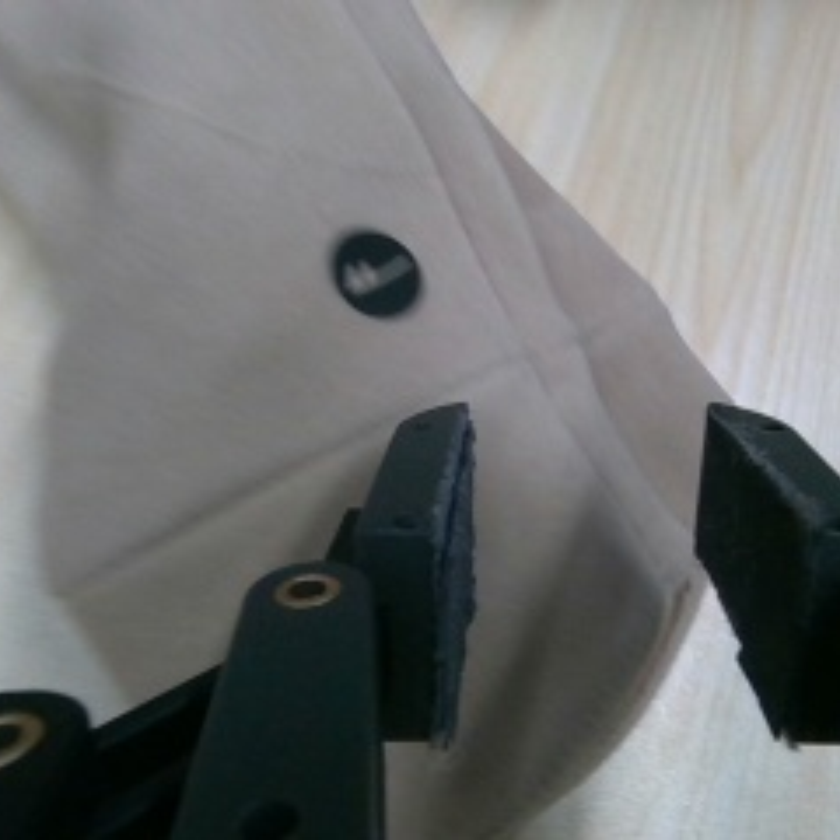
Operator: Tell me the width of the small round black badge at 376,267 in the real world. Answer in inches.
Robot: Somewhere near 0.6 in.
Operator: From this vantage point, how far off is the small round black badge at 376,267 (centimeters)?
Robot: About 15.1 cm from the camera.
